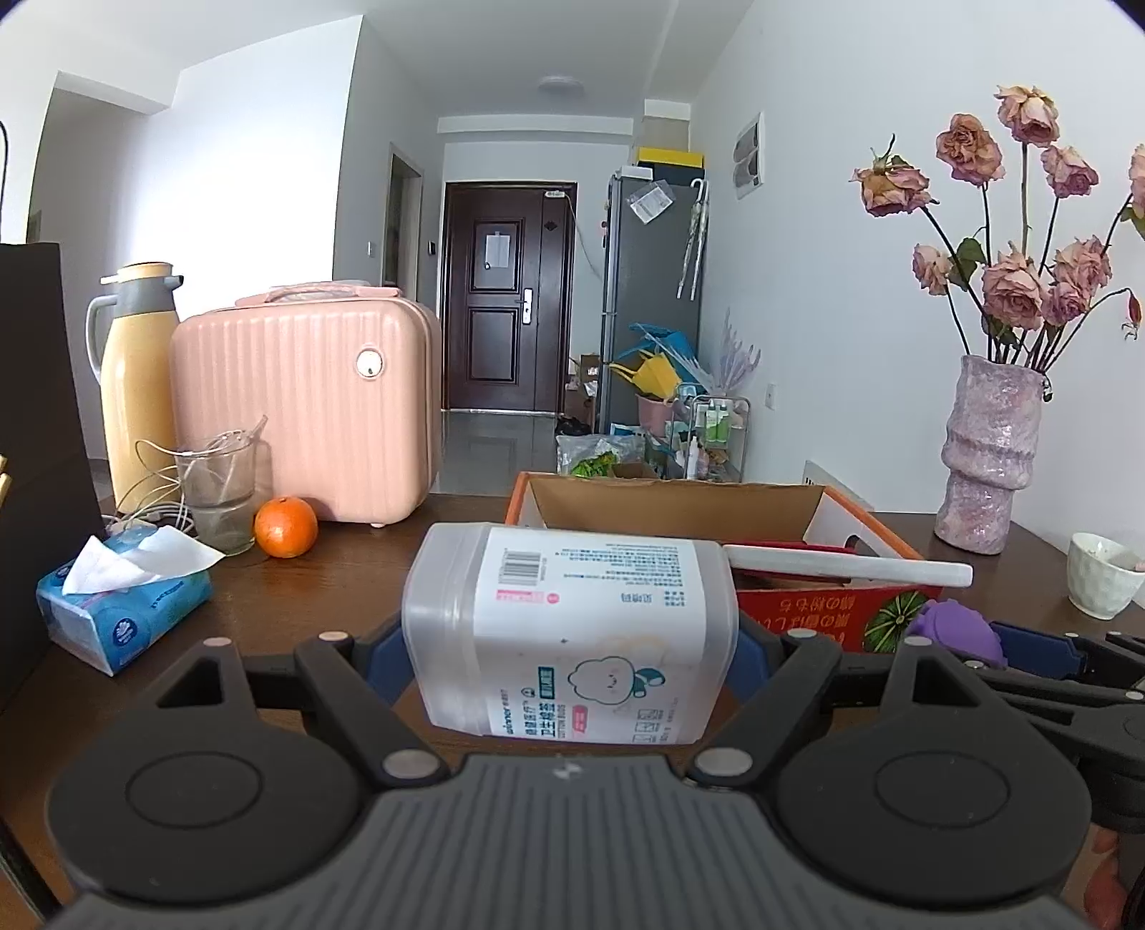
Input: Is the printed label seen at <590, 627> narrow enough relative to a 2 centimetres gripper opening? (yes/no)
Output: No.
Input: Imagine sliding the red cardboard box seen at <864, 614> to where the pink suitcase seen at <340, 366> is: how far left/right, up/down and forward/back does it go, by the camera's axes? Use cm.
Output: Left by 42.8 centimetres, up by 20.3 centimetres, forward by 15.0 centimetres.
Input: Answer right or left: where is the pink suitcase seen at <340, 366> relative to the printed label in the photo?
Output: Left.
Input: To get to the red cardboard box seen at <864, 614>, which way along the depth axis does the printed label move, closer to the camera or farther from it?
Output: Farther.
